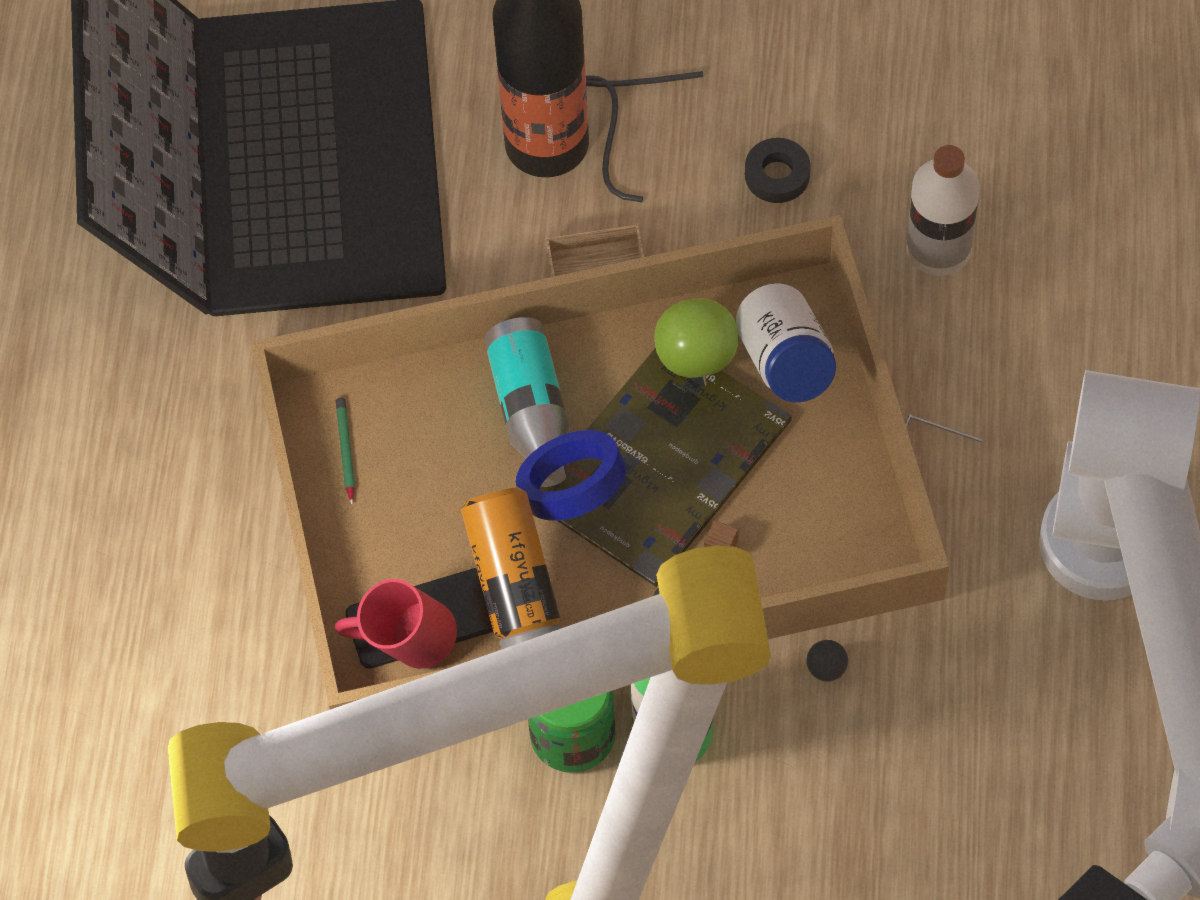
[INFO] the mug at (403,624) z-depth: 3.35 meters
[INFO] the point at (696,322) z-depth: 3.41 meters
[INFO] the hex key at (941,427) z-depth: 3.45 meters
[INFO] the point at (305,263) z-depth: 3.55 meters
